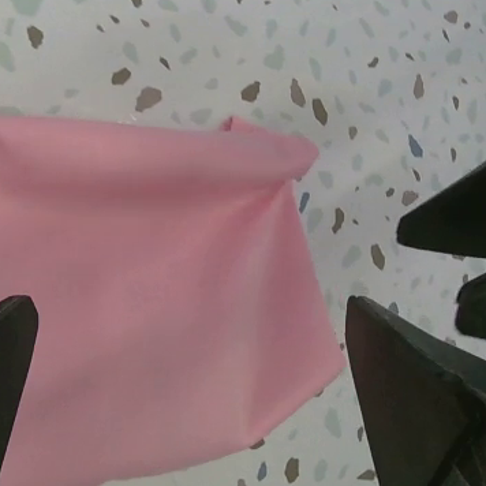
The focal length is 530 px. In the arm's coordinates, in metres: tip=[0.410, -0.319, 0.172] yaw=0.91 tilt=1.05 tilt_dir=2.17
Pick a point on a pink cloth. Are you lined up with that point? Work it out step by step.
Pink cloth: pixel (152, 242)
Going straight down, the gripper lands at: (75, 297)
Offset right in the image ≈ 0.041 m
Offset up in the image ≈ 0.029 m
Image right, in the arm's axes = (cos(yaw), sin(yaw)) = (cos(0.91), sin(0.91)) = (0.614, 0.790)
Image up, in the arm's axes = (-sin(yaw), cos(yaw)) = (-0.790, 0.614)
Move = offset right · image right + offset up · image up = 0.041 · (0.614, 0.790) + 0.029 · (-0.790, 0.614) = (0.002, 0.050) m
Target = tip + move = (0.410, -0.319) + (0.002, 0.050) = (0.412, -0.269) m
Distance to move = √(0.002² + 0.050²) = 0.050 m
Lined up (within 0.02 m)? 0.050 ≥ 0.02, so no
